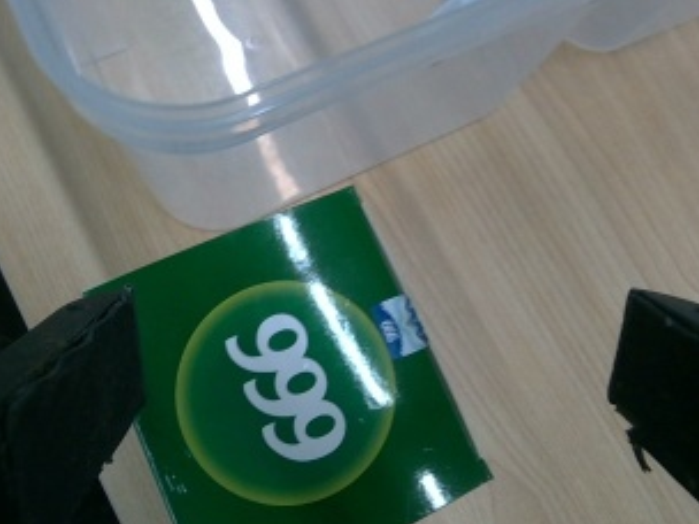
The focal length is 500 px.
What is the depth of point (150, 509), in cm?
18.6
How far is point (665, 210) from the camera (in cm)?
24.3
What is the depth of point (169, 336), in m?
0.13
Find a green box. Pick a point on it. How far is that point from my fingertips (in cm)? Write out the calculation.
Where the fingertips would meet: pixel (369, 302), depth ≈ 11.2 cm
Green box: pixel (304, 440), depth ≈ 12.5 cm
Forward = object depth - fingertip depth = 12.5 - 11.2 = 1.3 cm
Right of the fingertips ≈ -1.5 cm
Down from the fingertips ≈ 3.5 cm
Total distance = sqrt(forward^2 + right^2 + down^2) = sqrt(1.3^2 + (-1.5)^2 + 3.5^2) = 4.0 cm
